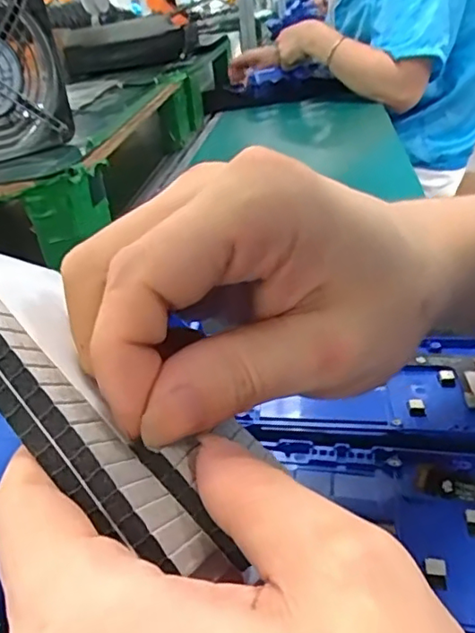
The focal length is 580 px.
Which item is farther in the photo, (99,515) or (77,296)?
(77,296)

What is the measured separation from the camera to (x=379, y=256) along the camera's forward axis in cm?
16.0

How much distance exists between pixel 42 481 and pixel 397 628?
0.076m

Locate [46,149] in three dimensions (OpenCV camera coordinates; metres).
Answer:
(-0.193, -0.167, 0.586)

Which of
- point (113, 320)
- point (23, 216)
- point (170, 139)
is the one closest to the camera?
point (113, 320)

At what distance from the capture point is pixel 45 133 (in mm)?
581

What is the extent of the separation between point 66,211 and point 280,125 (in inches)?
26.38

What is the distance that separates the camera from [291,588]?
0.104 meters

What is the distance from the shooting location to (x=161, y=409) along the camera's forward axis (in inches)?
5.52

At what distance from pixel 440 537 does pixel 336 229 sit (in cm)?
12.7

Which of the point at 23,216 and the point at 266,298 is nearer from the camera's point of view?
the point at 266,298

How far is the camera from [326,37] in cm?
114.6

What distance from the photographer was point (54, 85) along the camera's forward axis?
550mm

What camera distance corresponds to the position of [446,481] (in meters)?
0.226

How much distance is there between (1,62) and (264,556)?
0.553 m

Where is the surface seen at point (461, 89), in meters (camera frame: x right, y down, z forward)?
(0.427, -0.434, 1.197)

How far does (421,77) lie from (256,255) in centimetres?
109.5

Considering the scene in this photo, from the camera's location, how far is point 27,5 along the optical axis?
536mm

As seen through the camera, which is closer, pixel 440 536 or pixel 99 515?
pixel 99 515

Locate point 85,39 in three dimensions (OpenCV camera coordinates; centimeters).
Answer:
(-32.3, -58.2, 125.6)

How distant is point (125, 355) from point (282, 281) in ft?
0.152

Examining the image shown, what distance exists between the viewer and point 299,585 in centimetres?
10.3

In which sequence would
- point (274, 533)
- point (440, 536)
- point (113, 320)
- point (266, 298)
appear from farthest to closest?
1. point (440, 536)
2. point (266, 298)
3. point (113, 320)
4. point (274, 533)
